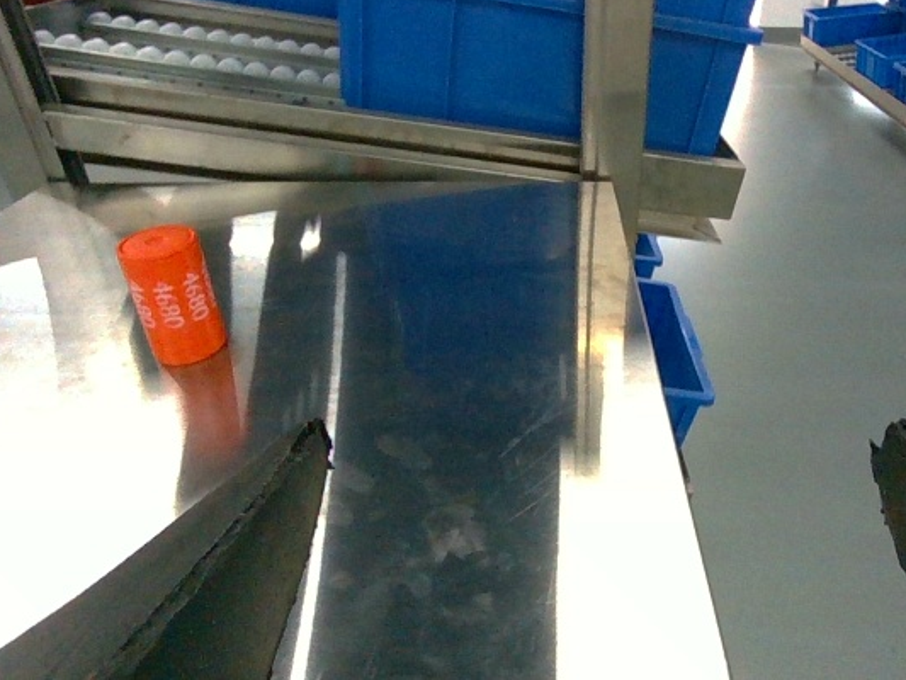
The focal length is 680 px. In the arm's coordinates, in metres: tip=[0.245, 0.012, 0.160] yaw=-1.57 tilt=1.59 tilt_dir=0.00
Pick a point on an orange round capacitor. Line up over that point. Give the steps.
Orange round capacitor: at (160, 259)
Going straight down, the gripper lands: below the picture
Offset right in the picture ≈ -0.247 m
Offset up in the picture ≈ 0.291 m
Picture right, in the arm's axes = (cos(yaw), sin(yaw)) = (cos(-1.57), sin(-1.57)) = (0.001, -1.000)
Picture up, in the arm's axes = (-sin(yaw), cos(yaw)) = (1.000, 0.001)
Move = offset right × picture right + offset up × picture up = -0.247 × (0.001, -1.000) + 0.291 × (1.000, 0.001) = (0.291, 0.247) m
Target = tip + move = (0.245, 0.012) + (0.291, 0.247) = (0.536, 0.259) m
Length of the move = √(0.291² + 0.247²) = 0.382 m
Lined up already (within 0.02 m)? 0.382 ≥ 0.02, so no
